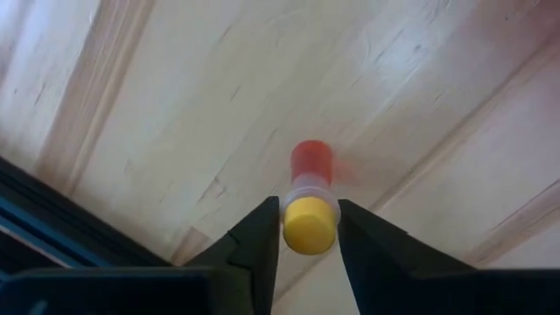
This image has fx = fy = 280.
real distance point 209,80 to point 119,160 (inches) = 2.8
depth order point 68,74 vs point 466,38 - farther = point 68,74
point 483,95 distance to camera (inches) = 4.8
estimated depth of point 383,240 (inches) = 2.8
